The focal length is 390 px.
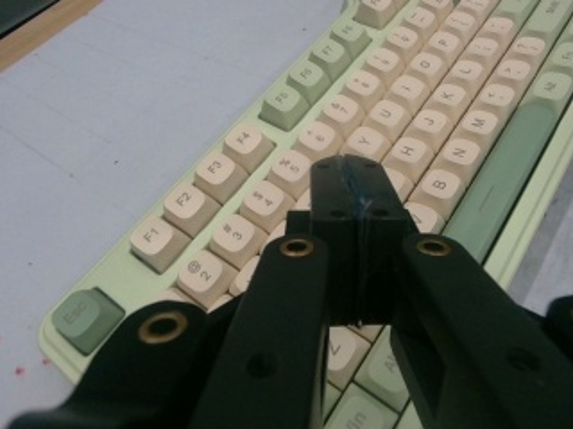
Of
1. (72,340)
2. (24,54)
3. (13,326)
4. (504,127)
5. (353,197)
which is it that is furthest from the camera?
(24,54)

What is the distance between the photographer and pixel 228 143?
17.4 centimetres

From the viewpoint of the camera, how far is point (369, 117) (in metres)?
0.17

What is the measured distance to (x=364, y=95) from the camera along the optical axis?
0.18 m

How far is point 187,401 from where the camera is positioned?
5.6 cm

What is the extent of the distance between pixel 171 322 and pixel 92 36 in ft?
1.12

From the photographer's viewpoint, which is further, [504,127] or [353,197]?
[504,127]

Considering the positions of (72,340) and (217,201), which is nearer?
(72,340)

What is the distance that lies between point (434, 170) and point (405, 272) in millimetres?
91

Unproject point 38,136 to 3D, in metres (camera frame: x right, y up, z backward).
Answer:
(-0.166, 0.053, -0.276)

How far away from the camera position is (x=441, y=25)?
0.20 metres

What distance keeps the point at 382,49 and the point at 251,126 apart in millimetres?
77

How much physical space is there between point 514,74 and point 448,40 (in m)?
0.04

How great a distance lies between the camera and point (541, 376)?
4.7cm

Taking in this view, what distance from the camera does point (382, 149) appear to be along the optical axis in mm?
166

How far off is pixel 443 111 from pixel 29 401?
0.22 metres

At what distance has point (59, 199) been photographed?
0.24 meters

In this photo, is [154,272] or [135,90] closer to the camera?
[154,272]

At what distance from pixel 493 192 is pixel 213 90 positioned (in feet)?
0.62

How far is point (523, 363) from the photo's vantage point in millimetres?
51

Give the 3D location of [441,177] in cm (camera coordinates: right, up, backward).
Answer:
(6.3, 1.5, -15.1)

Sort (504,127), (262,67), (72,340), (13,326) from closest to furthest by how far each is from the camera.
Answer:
(72,340), (504,127), (13,326), (262,67)

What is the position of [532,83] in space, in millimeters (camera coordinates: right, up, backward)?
(116, 62, -171)
